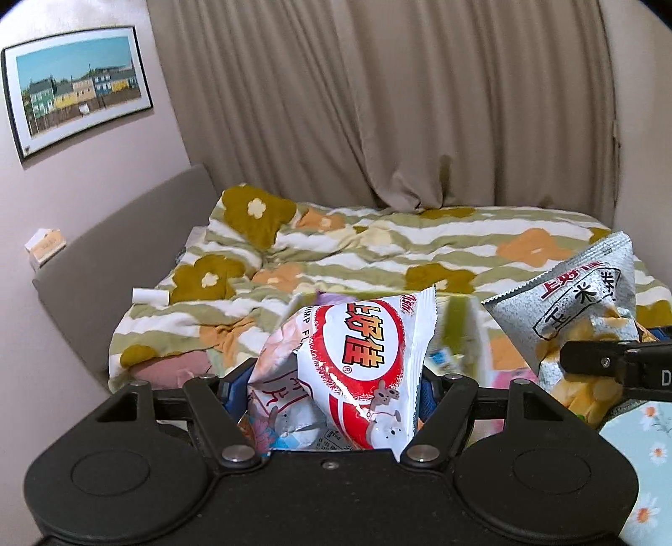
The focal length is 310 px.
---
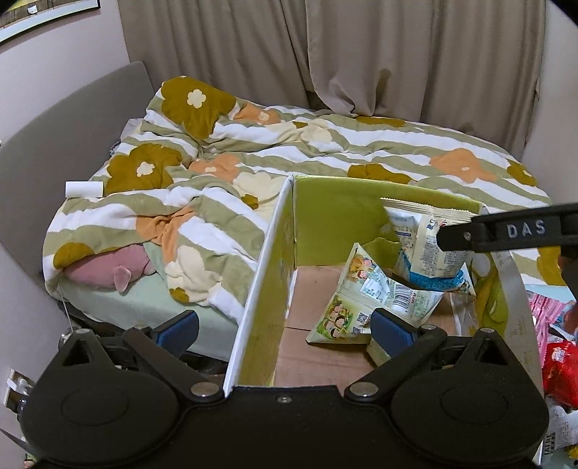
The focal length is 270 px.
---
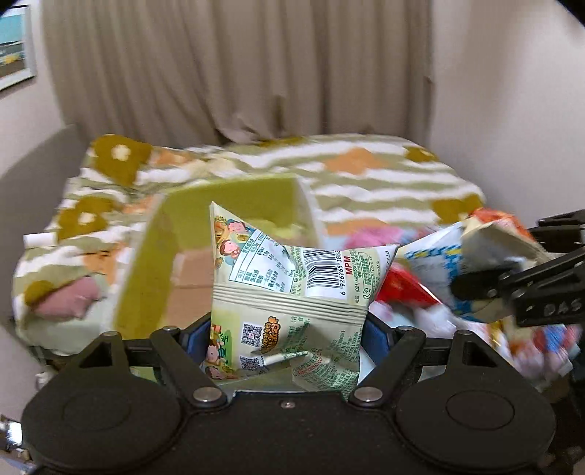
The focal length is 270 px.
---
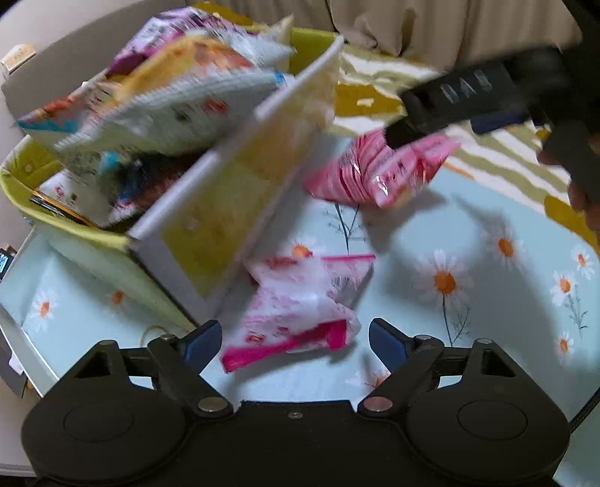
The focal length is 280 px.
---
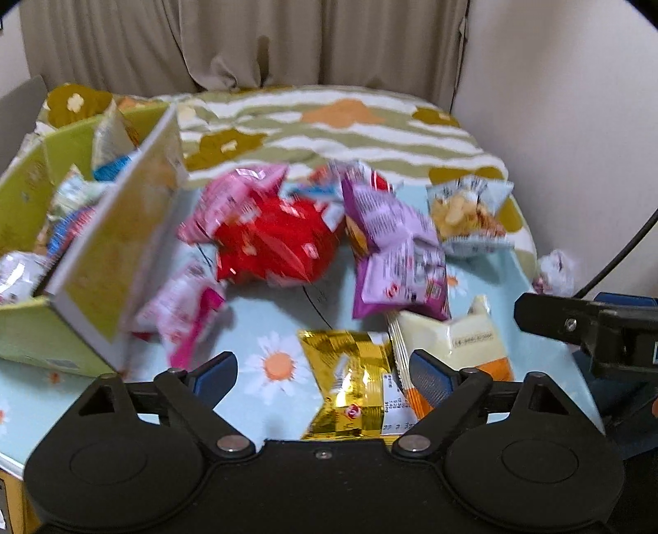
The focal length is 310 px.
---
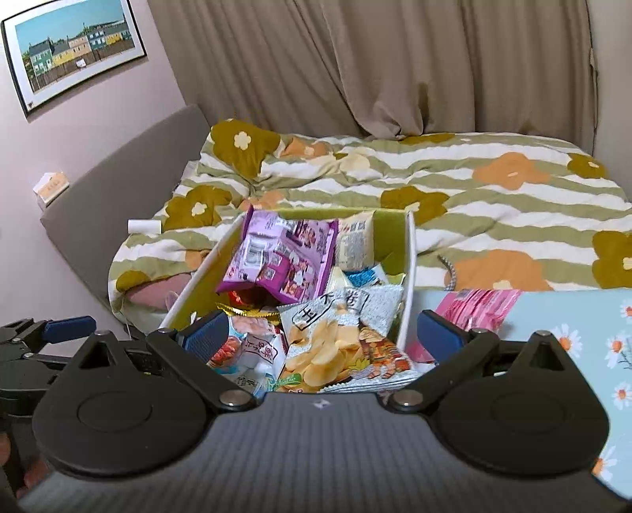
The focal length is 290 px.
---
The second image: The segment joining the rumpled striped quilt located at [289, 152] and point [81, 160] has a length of 0.809 m.
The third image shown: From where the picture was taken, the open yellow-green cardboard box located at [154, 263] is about 0.366 m away.
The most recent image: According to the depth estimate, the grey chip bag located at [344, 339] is 0.184 m from the camera.
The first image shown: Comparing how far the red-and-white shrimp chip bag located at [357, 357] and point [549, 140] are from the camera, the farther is point [549, 140].
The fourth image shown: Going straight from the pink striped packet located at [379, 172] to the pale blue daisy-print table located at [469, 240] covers 0.118 m.
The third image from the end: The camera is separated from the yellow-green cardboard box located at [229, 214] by 0.162 m.
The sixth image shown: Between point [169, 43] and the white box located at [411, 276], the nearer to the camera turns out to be the white box located at [411, 276].
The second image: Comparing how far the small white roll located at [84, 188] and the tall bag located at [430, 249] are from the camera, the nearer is the tall bag.
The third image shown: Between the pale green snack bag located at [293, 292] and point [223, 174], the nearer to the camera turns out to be the pale green snack bag located at [293, 292].
